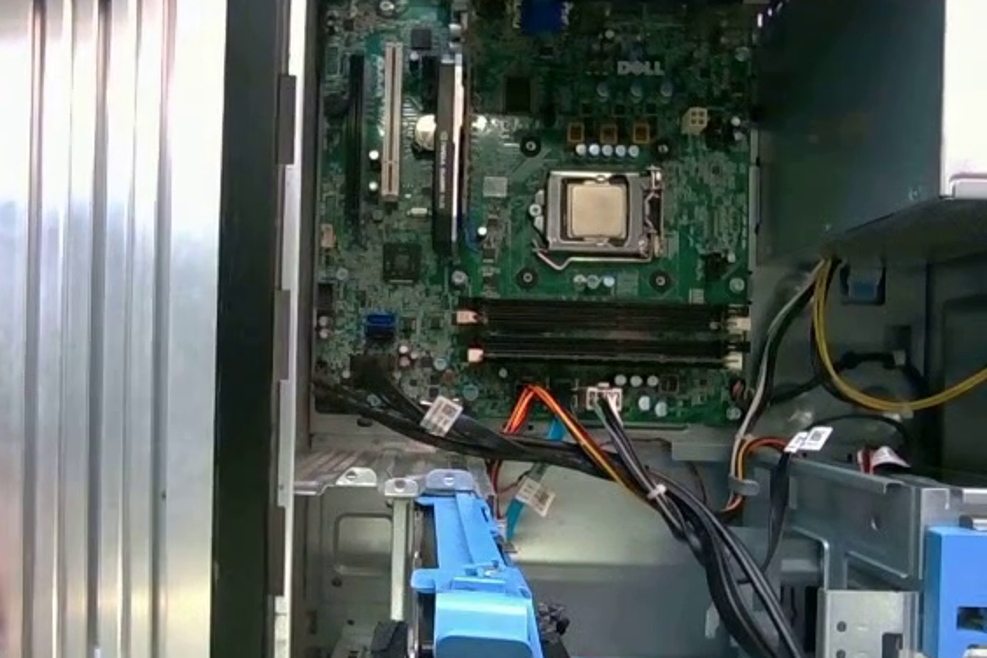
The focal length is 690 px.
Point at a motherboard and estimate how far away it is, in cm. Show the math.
Position in the image: (534, 158)
Endpoints: (319, 185), (749, 200)
Apparent size = sqrt((749 - 319)**2 + (200 - 185)**2) = 430 px
Actual size ~ 24.4 cm
Distance = focal length * actual size / apparent size = 690 * 24.4 / 430 = 39.2 cm
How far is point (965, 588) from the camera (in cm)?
23.5
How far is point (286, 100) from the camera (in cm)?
24.1
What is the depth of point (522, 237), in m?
0.392
